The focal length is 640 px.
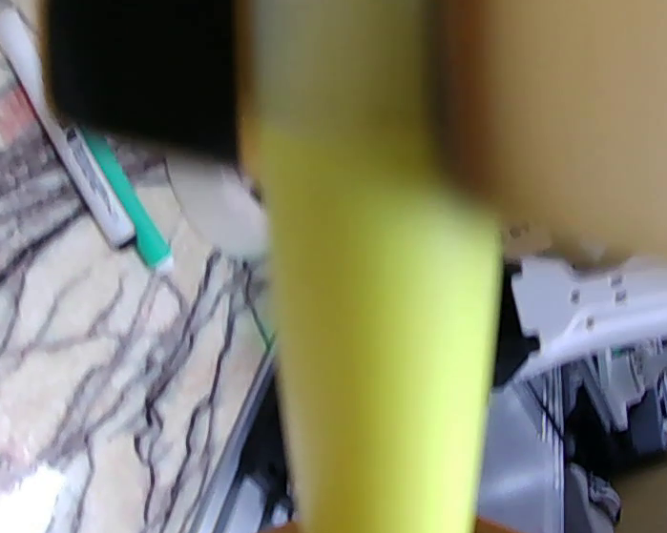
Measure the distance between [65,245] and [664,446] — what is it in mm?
3454

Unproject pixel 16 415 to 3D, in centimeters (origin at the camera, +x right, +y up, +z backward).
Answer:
(-13.7, -6.5, -24.2)

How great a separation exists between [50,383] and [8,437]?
3.6 cm

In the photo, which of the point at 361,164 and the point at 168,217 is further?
the point at 168,217

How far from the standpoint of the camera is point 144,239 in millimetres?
332

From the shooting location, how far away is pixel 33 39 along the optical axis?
1.009ft

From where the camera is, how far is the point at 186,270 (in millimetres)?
370

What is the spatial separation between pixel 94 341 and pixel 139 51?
0.273 metres

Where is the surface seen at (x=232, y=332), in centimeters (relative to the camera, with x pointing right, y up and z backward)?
(-6.2, -4.0, -38.5)

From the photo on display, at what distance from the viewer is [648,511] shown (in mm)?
2796

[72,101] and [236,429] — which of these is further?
[236,429]

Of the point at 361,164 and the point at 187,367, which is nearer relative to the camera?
the point at 361,164

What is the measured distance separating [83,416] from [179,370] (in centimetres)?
7.3

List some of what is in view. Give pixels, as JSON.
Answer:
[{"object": "yellow marker", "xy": [385, 361]}, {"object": "white marker", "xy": [52, 115]}]

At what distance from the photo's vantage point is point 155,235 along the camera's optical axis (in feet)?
1.099

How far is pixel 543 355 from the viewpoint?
1.151ft

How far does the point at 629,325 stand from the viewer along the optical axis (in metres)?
0.353

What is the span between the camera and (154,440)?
0.304 meters
